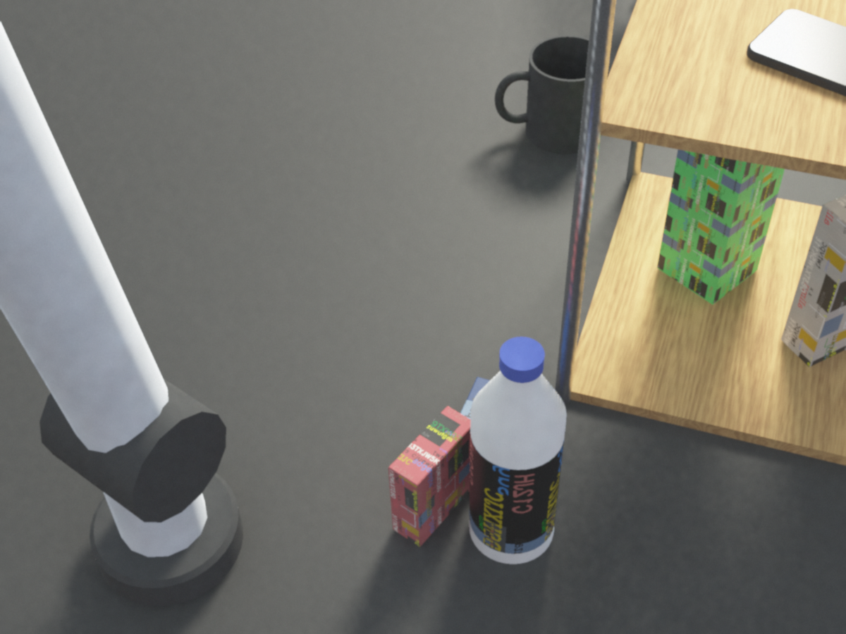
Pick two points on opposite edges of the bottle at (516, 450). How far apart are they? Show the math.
Physical size ~ 6.5 cm
Opposite edges: (470, 449), (562, 451)
Size in the image = sqrt((562 - 470)**2 + (451 - 449)**2) = 92 px
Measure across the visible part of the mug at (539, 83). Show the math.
Physical size ~ 11.1 cm
Opposite edges: (534, 144), (544, 40)
Size in the image = sqrt((544 - 534)**2 + (144 - 40)**2) = 104 px
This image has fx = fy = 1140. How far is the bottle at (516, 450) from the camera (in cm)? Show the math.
Distance = focal length * physical size / size in the image = 1140 * 6.5 / 92 = 80.5 cm
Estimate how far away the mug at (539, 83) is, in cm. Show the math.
Distance = focal length * physical size / size in the image = 1140 * 11.1 / 104 = 121.7 cm
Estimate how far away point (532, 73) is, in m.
1.19
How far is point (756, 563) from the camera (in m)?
0.89
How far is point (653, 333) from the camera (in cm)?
104.0
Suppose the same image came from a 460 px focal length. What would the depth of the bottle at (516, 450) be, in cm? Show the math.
Distance = focal length * physical size / size in the image = 460 * 6.5 / 92 = 32.5 cm
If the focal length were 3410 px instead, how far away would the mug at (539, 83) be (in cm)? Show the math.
Distance = focal length * physical size / size in the image = 3410 * 11.1 / 104 = 364.0 cm
